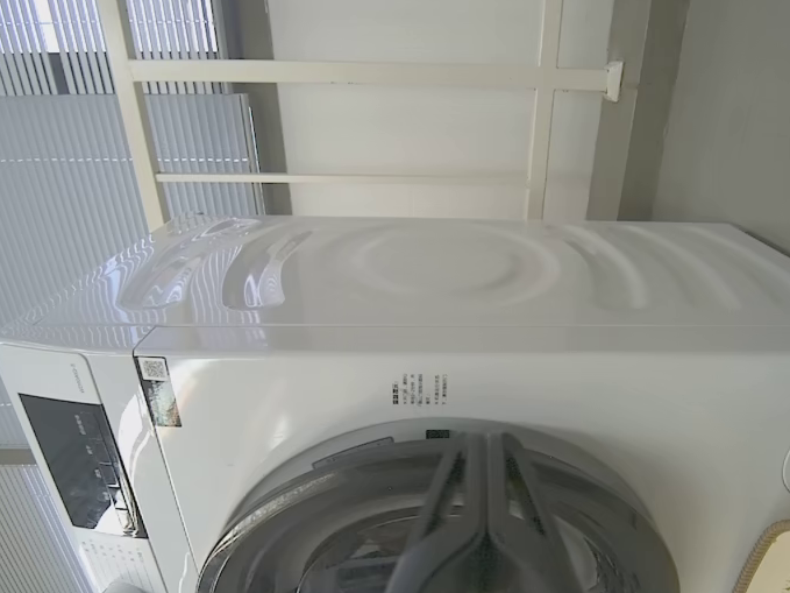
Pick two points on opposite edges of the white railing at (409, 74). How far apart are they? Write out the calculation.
Actual span ≈ 89.5 cm
Edge pixels: (114, 82), (621, 69)
Span in the image = √((621 - 114)² + (82 - 69)²) = 507 px
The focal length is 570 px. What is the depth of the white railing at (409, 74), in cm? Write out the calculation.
Distance = focal length × actual span / span in the image = 570 × 89.5 / 507 = 100.6 cm
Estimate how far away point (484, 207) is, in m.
1.246
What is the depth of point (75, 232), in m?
1.327
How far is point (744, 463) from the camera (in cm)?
51.0
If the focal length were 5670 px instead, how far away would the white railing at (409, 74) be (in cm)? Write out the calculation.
Distance = focal length × actual span / span in the image = 5670 × 89.5 / 507 = 1000.9 cm
